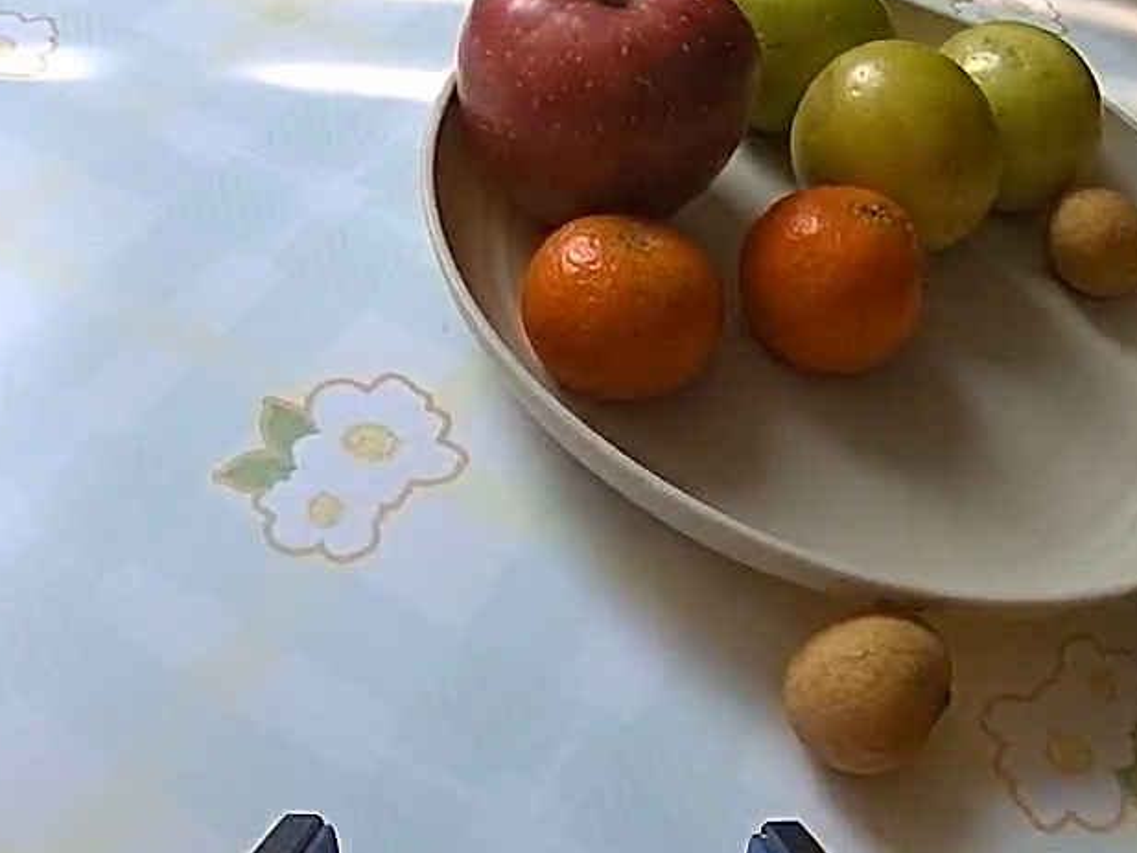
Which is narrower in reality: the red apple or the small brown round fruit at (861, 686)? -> small brown round fruit
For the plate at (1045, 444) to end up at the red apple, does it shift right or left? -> left
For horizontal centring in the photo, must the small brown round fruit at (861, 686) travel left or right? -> left
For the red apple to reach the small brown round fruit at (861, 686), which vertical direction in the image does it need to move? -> down
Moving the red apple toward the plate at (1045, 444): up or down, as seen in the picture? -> down
